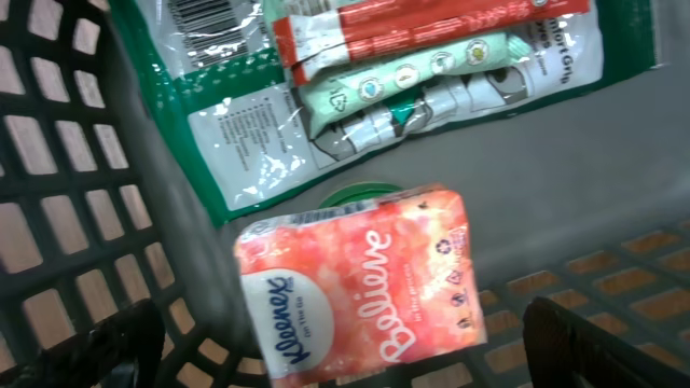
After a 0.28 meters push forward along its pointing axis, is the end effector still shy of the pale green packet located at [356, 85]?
No
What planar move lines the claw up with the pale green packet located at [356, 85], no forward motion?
Right 0.01 meters, up 0.04 meters
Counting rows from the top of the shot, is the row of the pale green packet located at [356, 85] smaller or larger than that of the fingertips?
Smaller
